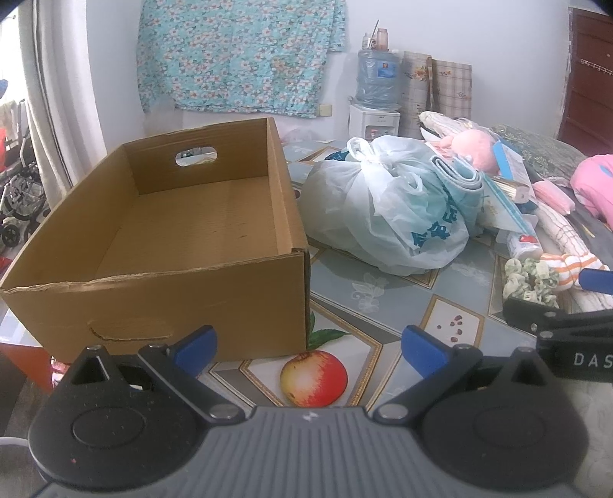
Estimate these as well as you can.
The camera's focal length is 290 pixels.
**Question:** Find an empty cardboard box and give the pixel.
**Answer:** (x=160, y=244)

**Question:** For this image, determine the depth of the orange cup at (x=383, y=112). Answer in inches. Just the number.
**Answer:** Not found.

